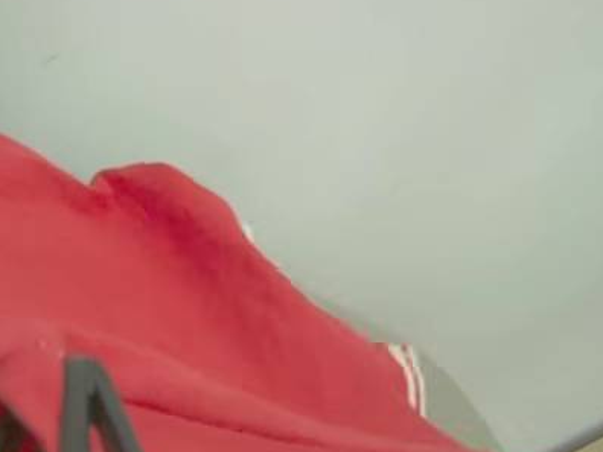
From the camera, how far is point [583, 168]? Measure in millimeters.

903mm

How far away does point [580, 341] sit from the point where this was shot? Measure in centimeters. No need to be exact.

118cm

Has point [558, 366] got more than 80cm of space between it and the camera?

Yep

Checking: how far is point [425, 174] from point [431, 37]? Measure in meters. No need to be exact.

0.15m

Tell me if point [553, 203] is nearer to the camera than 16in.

Nope

